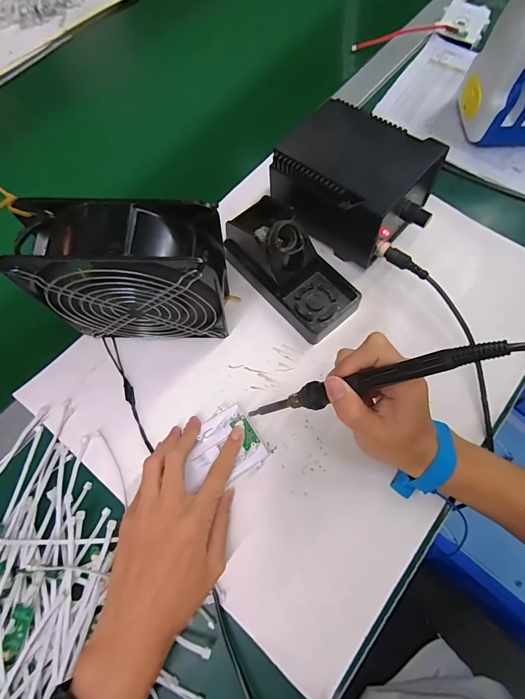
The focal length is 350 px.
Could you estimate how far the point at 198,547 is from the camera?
266 millimetres

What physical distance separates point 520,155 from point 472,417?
1.141 ft

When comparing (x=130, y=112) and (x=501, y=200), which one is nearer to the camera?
(x=501, y=200)

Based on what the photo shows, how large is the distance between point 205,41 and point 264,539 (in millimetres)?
820

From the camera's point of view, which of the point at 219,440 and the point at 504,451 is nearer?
the point at 219,440

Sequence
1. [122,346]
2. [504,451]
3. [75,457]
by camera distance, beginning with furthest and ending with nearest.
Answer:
[504,451]
[122,346]
[75,457]

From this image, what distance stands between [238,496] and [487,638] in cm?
72.7

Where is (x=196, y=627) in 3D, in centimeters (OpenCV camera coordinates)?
(-5.4, 22.8, 28.6)

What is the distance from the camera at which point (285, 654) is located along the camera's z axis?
10.83 inches

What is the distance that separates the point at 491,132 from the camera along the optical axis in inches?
16.78

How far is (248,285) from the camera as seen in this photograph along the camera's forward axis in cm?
39.1

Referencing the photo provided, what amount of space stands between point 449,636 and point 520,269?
0.749 metres

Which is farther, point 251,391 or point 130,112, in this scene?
point 130,112

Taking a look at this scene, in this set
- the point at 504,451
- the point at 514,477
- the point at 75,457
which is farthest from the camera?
the point at 504,451

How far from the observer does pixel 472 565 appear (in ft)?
2.203

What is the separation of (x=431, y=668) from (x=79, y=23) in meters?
0.993

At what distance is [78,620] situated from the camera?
0.280m

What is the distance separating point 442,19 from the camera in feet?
1.677

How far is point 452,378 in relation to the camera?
0.358m

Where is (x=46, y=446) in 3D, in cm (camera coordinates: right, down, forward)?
(-20.9, 9.3, 33.7)

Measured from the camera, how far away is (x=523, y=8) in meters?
0.339

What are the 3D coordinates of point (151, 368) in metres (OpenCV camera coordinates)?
(-0.116, 0.020, 0.366)

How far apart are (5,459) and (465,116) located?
651 millimetres
